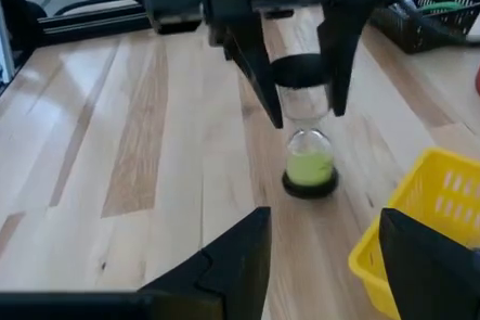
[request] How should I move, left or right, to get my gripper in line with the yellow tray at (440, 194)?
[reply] That's right.
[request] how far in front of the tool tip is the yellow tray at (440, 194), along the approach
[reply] 13.5 cm.
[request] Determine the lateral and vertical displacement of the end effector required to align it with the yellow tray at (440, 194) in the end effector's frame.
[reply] The gripper should go 9.5 cm to the right and 5.5 cm down.
